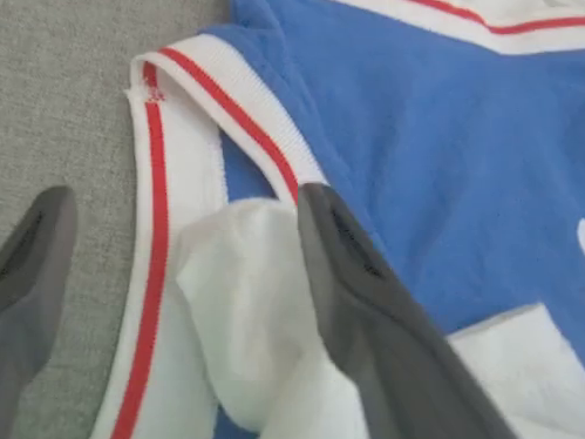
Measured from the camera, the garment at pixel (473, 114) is 0.22 m away.
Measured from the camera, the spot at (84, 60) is 0.16 m away.
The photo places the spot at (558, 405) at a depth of 0.16 m.
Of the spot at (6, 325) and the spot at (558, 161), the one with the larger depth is the spot at (558, 161).
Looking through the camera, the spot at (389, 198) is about 0.18 m away.
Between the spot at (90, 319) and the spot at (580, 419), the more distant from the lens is the spot at (580, 419).
